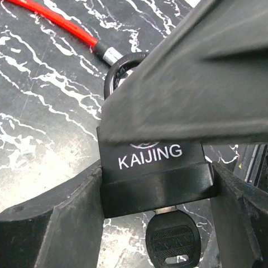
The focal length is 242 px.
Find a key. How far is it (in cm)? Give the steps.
Pixel: (172, 241)
Edge pixels: (145, 239), (200, 239)
Size in the image = 200 - 145 = 55 px
Real size ≈ 2.6 cm
Distance = focal length × real size / size in the image = 242 × 2.6 / 55 = 11.4 cm
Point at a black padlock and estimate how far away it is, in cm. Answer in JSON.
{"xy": [151, 167], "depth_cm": 11.3}
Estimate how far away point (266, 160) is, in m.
0.47
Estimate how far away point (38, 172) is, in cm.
27.9
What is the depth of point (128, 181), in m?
0.11
